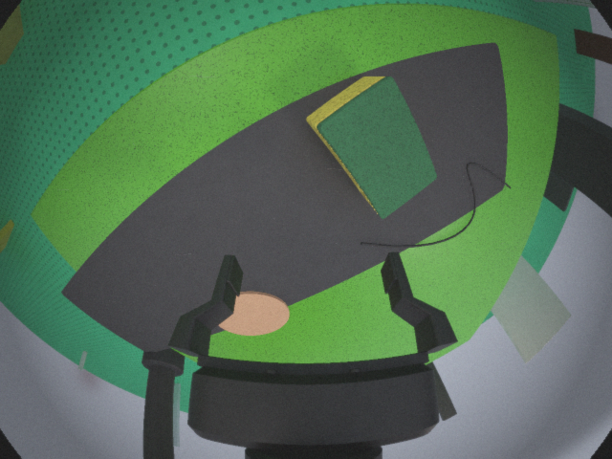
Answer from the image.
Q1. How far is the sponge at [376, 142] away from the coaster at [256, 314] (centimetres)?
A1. 24.3 centimetres

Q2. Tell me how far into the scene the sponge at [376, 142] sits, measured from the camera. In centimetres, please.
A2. 13.5 centimetres

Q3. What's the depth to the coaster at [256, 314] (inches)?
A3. 10.8 inches

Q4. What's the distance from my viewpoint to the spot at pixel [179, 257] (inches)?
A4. 8.1 inches

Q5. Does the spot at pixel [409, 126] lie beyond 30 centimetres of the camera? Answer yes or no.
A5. No

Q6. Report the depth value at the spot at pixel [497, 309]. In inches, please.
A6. 59.7 inches

